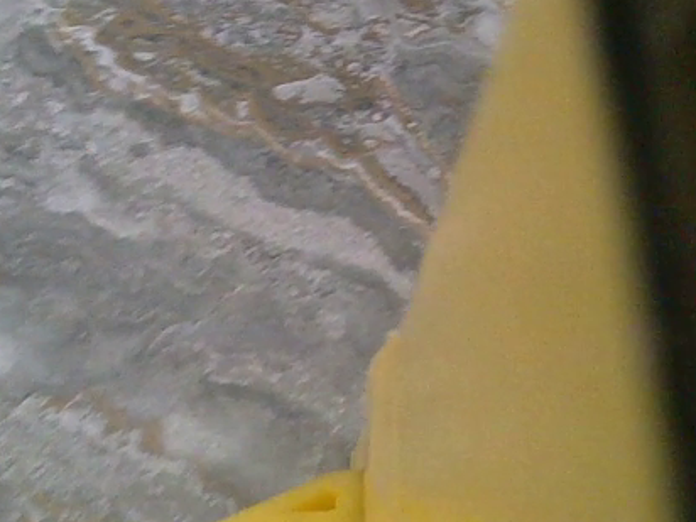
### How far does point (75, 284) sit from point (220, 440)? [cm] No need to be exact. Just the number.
5

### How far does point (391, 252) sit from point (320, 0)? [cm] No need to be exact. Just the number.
7

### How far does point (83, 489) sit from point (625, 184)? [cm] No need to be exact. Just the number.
14

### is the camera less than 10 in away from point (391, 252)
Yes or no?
yes

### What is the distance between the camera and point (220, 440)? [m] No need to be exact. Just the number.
0.13

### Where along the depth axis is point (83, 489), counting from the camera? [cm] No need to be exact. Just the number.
13

